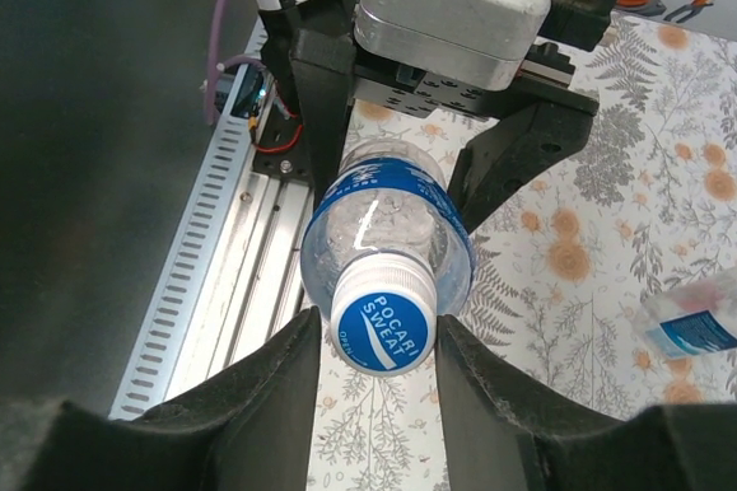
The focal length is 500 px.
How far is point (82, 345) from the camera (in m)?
0.437
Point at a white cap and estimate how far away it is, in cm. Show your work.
Position in the image: (385, 300)
Endpoints: (383, 253), (383, 375)
Span in the image = 375 - 253 = 122 px
True span ≈ 3.5 cm
Distance = focal length · true span / span in the image = 500 · 3.5 / 122 = 14.3 cm
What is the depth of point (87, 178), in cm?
49.1
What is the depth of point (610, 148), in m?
0.573
